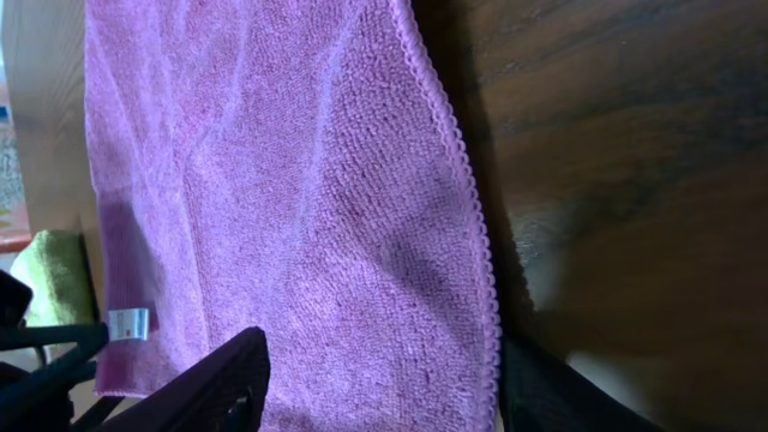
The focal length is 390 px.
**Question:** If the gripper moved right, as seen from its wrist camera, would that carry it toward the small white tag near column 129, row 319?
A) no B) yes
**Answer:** A

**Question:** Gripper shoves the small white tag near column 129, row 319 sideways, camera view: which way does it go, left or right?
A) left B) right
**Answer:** A

